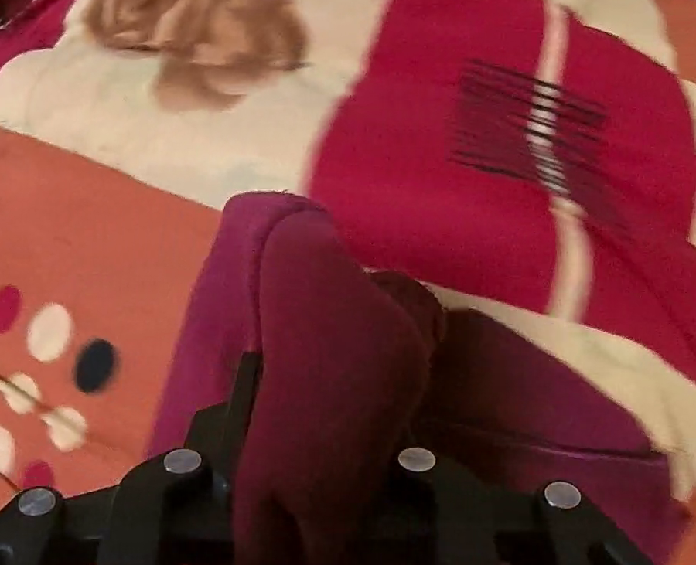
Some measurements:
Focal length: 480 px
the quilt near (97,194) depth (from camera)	25.5 centimeters
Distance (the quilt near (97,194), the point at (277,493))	24.8 centimeters
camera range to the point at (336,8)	31.1 centimeters
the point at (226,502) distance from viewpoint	7.0 centimeters
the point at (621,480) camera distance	18.2 centimeters
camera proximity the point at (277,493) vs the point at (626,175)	The point at (277,493)
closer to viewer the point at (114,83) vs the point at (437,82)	The point at (114,83)
